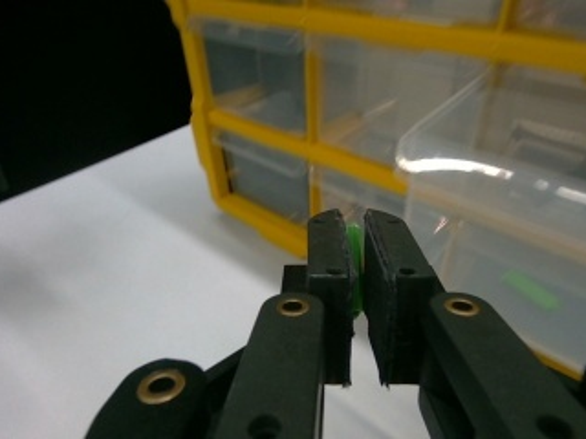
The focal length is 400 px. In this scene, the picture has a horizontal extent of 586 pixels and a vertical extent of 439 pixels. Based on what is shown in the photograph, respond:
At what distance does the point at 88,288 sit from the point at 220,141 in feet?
0.585

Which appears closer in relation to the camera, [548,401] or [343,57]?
[548,401]

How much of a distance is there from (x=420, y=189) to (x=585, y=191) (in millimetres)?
52

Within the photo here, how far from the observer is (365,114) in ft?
0.862

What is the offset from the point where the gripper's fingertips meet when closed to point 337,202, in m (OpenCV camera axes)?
(0.022, -0.021, 0.217)

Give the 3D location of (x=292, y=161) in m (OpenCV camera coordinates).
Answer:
(0.000, -0.047, 0.323)

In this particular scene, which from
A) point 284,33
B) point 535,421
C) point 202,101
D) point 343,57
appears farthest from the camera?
point 202,101

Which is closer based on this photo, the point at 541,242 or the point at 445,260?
the point at 541,242

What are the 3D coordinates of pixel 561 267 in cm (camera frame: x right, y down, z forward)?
(9.6, 1.7, 13.5)

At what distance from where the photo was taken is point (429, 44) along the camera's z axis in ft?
0.672

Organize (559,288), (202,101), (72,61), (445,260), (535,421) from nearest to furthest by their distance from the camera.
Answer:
1. (535,421)
2. (559,288)
3. (445,260)
4. (202,101)
5. (72,61)

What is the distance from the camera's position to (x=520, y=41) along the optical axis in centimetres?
17.5

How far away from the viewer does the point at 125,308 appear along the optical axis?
1.139 ft

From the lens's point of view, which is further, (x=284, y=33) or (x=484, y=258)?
(x=284, y=33)

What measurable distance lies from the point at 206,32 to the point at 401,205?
20.0 centimetres

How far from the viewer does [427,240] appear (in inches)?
6.67

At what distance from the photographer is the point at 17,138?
0.911 metres

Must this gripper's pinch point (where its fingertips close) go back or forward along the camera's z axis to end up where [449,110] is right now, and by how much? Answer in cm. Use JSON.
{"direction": "forward", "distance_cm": 5.1}

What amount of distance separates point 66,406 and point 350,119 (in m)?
0.277

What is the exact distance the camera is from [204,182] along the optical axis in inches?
19.74

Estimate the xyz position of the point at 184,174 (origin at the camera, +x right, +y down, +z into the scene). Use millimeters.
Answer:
(-138, -57, 518)

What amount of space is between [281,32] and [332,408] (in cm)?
25.5

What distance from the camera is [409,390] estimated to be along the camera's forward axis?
0.268 m

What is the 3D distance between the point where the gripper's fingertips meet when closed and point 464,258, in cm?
7.6

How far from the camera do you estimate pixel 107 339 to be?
0.323 meters

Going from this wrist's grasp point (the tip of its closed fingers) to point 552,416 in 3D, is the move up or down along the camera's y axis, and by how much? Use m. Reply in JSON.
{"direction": "down", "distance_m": 0.017}

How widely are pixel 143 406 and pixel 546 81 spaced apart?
209 mm
